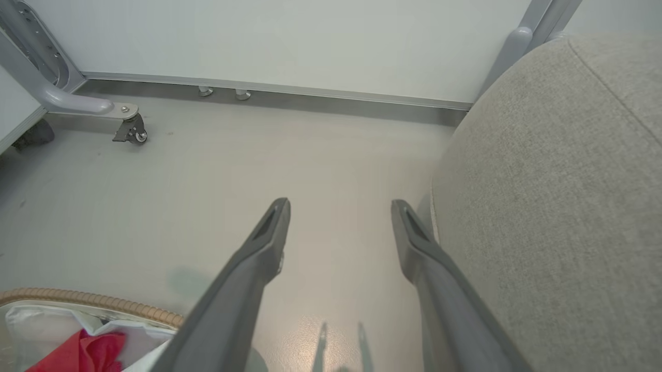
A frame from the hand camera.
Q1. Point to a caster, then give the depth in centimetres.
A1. (133, 131), 52.7 cm

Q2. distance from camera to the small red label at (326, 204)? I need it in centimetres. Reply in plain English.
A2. This photo doesn't show any small red label.

